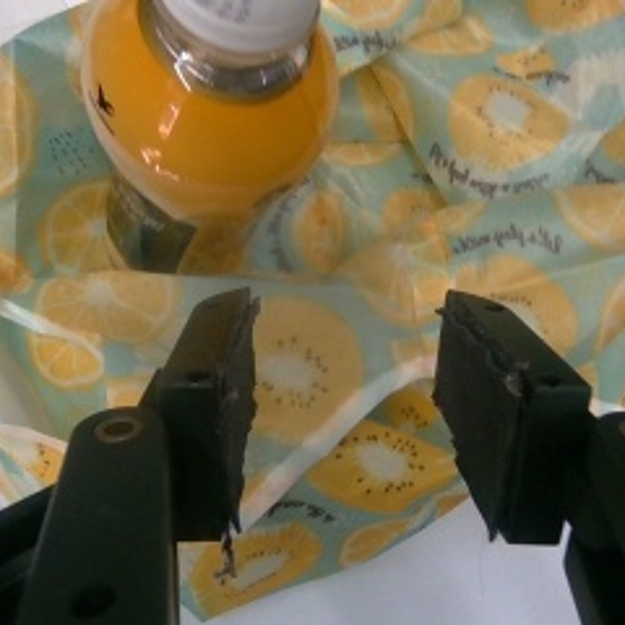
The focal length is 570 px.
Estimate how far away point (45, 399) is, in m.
0.19
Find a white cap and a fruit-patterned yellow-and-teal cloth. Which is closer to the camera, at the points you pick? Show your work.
White cap: at (256, 27), depth ~ 9.8 cm
Fruit-patterned yellow-and-teal cloth: at (511, 183), depth ~ 21.6 cm
Depths: 9.8 < 21.6
Answer: white cap
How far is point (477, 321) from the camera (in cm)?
9.1
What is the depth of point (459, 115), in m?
0.23
